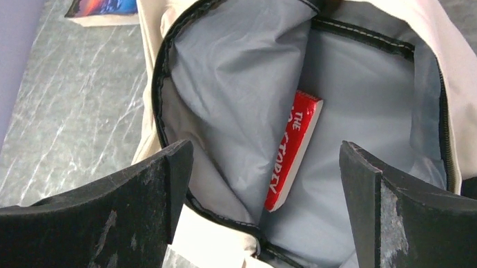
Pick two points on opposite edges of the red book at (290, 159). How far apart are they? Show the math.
Actual size ≈ 12.7 cm
Edge pixels: (276, 209), (310, 95)
Size in pixels = √((310 − 276)² + (209 − 95)²) = 119 px
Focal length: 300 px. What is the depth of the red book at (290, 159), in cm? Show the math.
Distance from the camera = focal length × actual size ÷ size in pixels = 300 × 12.7 ÷ 119 = 32.0 cm
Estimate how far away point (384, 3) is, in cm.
19.5
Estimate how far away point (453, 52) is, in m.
0.211
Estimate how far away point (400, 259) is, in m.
0.079
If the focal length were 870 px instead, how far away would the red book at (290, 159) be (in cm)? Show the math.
Distance from the camera = focal length × actual size ÷ size in pixels = 870 × 12.7 ÷ 119 = 92.8 cm
